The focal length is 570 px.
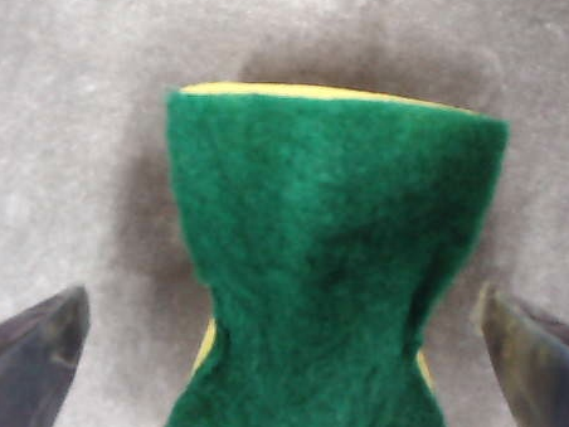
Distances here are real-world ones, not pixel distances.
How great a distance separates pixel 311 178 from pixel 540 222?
0.222 ft

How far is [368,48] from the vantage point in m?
0.138

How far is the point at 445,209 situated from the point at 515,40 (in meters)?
0.056

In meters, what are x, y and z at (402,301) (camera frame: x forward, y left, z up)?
(0.109, -0.023, -0.017)

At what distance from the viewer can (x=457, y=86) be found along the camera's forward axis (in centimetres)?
13.7

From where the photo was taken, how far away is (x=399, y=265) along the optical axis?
0.108 metres

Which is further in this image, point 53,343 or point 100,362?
point 100,362

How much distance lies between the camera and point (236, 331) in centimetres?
11.6

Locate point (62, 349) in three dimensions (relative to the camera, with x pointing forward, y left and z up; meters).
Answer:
(0.117, 0.045, -0.028)

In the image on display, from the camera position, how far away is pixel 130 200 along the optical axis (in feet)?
0.478

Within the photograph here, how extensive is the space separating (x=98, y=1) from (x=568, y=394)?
0.447 feet

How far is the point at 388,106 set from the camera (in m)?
0.102

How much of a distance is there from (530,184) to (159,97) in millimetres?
94

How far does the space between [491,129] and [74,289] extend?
9.3 cm

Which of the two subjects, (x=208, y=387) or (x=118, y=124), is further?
(x=118, y=124)

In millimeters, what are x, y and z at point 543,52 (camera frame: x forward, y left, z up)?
(135, -62, 39)

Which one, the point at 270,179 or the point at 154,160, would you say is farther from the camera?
the point at 154,160

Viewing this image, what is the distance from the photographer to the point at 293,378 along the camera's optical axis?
111mm

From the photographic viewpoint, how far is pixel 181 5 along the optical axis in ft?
0.463

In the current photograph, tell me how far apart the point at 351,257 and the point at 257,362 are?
0.096 feet

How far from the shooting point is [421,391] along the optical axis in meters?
0.112
